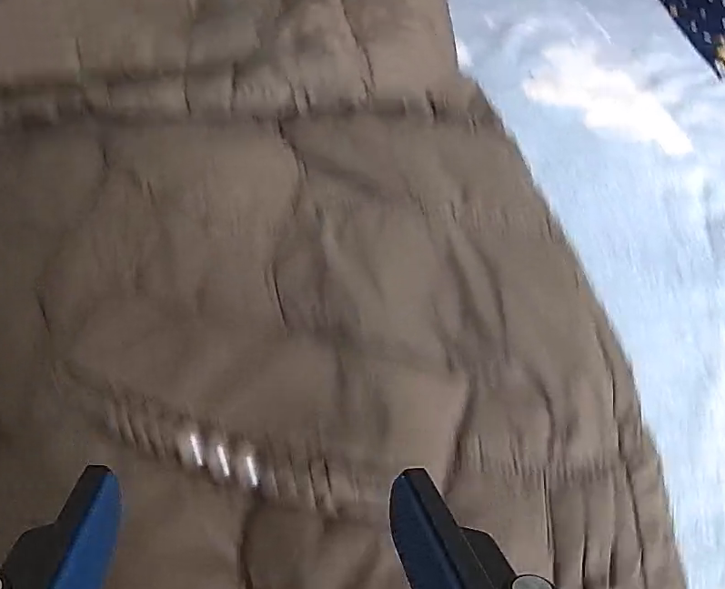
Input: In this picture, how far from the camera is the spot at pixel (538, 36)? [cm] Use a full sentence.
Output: Looking through the camera, the spot at pixel (538, 36) is about 40.0 cm away.
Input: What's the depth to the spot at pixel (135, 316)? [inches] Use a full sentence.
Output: The distance between the lens and the spot at pixel (135, 316) is 7.5 in.
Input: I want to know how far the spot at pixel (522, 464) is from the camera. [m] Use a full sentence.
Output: In this image, the depth of the spot at pixel (522, 464) is roughly 0.161 m.
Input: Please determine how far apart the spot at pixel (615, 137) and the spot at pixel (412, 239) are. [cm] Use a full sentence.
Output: Between the spot at pixel (615, 137) and the spot at pixel (412, 239), the distance is 19.9 cm.
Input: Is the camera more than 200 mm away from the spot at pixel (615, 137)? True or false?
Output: True.
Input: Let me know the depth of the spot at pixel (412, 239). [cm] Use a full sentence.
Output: From where the picture was taken, the spot at pixel (412, 239) is about 21.2 cm away.
